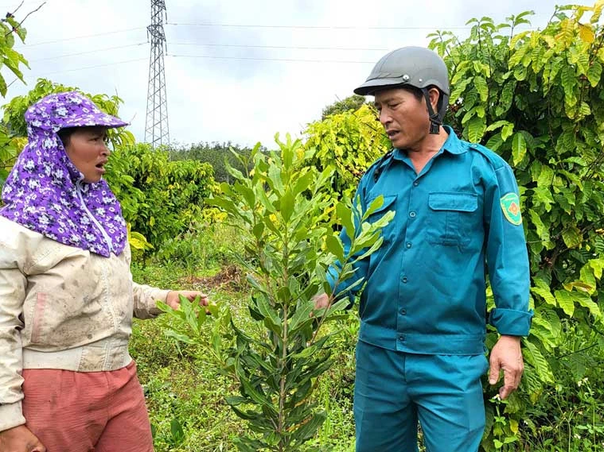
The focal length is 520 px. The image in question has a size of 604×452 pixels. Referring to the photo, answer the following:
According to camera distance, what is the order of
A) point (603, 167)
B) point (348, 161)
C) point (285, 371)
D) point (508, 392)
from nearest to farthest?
point (285, 371) < point (508, 392) < point (603, 167) < point (348, 161)

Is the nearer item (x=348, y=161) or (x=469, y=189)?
(x=469, y=189)

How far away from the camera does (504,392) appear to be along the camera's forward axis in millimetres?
1773

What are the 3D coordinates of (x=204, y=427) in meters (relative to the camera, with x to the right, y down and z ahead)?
(-0.62, 1.28, 3.31)

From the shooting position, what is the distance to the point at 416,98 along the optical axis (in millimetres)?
1858

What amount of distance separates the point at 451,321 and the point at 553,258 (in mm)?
1222

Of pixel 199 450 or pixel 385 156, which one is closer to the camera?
pixel 385 156

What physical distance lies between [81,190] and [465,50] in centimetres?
207

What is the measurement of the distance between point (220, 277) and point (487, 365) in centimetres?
544

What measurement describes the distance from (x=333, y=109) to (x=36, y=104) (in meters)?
20.0

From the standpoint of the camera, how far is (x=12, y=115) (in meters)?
4.99

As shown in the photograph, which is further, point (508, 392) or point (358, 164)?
point (358, 164)

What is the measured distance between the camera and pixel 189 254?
28.2 ft

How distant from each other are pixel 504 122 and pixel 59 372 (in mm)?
2233

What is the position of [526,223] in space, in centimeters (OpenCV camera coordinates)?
(115, -1, 270)

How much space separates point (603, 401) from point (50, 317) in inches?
129

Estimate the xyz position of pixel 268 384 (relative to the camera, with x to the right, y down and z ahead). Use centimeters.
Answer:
(-9, 43, 142)

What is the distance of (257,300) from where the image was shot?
138 cm

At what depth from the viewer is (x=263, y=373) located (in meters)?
1.44

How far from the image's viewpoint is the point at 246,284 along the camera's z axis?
20.5 ft

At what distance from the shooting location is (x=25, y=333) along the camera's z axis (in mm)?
1599

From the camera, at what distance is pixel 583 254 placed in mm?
2777

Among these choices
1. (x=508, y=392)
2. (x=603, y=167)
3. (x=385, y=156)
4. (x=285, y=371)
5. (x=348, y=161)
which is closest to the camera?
(x=285, y=371)
